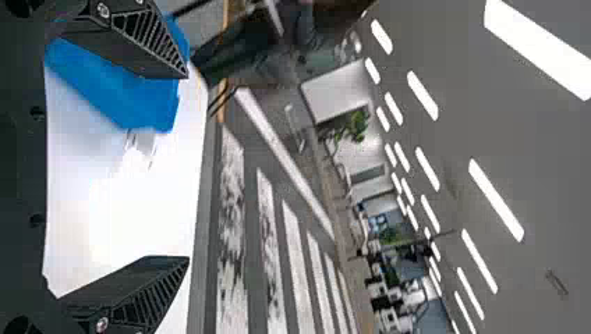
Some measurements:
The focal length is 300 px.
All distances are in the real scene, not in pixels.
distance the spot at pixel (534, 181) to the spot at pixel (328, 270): 3.22 metres.
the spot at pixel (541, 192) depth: 2.95 metres.
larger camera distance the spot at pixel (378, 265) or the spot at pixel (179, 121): The spot at pixel (378, 265).
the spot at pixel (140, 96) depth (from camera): 0.55 metres.
